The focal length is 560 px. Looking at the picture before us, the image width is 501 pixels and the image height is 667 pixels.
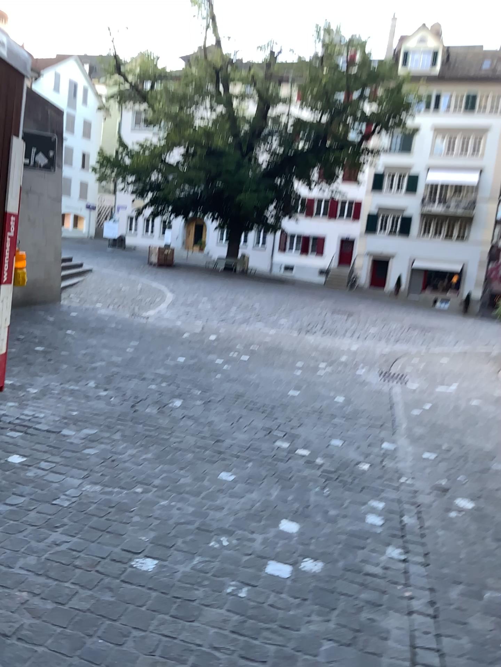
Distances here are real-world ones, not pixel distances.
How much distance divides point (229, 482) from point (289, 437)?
1.06 meters

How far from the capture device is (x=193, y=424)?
13.6ft

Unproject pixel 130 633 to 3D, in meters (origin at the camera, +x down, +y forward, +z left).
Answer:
(1.03, 1.87, 0.40)

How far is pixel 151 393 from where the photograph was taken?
15.4ft

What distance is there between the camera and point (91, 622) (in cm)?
190

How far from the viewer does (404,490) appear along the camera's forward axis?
3.55m

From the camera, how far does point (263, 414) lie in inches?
184

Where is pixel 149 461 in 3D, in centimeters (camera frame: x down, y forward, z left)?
(82, 339, 61)

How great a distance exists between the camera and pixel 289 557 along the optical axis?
2535 mm

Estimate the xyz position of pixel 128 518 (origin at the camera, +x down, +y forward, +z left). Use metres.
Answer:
(0.92, 2.65, 0.58)

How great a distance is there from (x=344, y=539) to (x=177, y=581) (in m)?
0.95

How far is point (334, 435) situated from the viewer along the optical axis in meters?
4.46

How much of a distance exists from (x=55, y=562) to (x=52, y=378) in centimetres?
278

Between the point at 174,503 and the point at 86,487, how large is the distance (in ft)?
1.56

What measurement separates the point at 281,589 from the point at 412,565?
2.42ft

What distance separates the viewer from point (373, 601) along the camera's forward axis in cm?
229

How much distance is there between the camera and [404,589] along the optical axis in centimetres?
243
